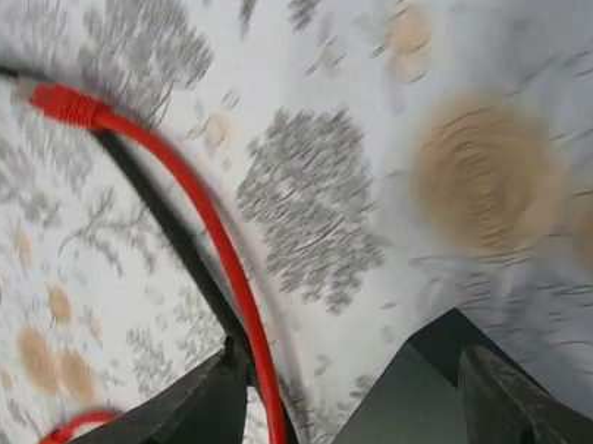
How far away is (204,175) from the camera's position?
0.748 ft

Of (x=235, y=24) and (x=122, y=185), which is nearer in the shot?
(x=235, y=24)

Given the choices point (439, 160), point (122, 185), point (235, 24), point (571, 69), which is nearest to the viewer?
point (571, 69)

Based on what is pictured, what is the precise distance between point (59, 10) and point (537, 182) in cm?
20.2

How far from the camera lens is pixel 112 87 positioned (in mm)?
252

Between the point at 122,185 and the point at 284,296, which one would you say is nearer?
the point at 284,296

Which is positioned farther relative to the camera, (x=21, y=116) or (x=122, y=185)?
(x=21, y=116)

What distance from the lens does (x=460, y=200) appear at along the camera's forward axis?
16.3 cm

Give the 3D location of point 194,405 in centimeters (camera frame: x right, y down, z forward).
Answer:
(-1.6, 3.0, 10.2)

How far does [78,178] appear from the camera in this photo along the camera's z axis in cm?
28.4

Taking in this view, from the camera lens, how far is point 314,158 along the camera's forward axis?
0.193 meters

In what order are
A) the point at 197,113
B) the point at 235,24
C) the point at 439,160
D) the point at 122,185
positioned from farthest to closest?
the point at 122,185 > the point at 197,113 > the point at 235,24 > the point at 439,160

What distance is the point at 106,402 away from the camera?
12.50 inches

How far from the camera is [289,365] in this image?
0.221 meters

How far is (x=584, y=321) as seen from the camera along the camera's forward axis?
146mm

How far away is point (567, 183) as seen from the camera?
14.3 centimetres

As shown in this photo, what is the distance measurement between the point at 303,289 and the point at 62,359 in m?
0.185

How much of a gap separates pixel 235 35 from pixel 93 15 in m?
0.075

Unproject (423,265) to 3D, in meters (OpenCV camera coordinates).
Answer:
(0.036, 0.012, 0.175)

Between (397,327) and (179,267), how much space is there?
0.100 metres

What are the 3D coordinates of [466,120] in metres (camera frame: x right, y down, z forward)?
(0.042, -0.025, 0.157)

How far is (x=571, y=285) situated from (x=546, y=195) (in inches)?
0.89

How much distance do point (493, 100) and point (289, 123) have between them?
67mm
